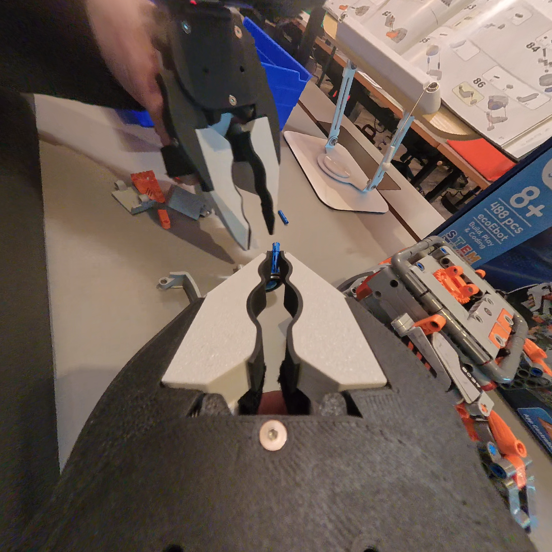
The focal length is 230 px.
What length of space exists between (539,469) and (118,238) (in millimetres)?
494

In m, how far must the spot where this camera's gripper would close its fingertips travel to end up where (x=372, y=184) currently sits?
0.357

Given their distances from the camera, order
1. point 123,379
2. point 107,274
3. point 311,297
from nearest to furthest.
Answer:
point 123,379, point 311,297, point 107,274

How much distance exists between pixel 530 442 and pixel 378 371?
36.2cm

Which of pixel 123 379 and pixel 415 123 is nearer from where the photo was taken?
pixel 123 379

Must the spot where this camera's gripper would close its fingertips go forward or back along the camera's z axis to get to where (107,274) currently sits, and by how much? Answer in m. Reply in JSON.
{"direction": "forward", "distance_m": 0.044}

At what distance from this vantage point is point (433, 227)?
48.5 cm

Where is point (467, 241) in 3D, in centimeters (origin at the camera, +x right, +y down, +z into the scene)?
(23.1, -4.2, 28.0)

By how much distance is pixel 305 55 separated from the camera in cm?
90.9

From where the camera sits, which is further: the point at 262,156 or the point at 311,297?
the point at 262,156

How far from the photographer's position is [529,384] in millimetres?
184

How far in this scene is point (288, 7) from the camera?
0.103m

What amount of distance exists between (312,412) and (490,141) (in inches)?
12.73

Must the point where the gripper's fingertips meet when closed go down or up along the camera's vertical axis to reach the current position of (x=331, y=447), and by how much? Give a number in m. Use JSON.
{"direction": "down", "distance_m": 0.050}

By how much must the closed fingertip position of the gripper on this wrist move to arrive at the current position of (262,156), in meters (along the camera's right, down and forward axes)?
(-0.012, -0.090, 0.050)

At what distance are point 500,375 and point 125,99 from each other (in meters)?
0.352

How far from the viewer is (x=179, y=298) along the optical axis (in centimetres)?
20.8

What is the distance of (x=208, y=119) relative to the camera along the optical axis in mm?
168

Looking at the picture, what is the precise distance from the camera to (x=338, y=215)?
0.379 meters

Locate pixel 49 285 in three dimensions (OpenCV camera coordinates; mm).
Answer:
(-173, 8, 177)

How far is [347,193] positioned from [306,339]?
40.6 cm

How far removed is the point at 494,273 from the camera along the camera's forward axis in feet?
0.866

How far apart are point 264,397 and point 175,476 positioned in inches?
6.18

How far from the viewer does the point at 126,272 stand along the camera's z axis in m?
0.203

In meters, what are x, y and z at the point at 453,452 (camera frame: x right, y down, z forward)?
(0.039, 0.039, 0.051)

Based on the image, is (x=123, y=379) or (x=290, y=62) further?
(x=290, y=62)

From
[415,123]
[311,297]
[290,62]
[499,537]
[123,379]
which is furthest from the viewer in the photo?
[415,123]
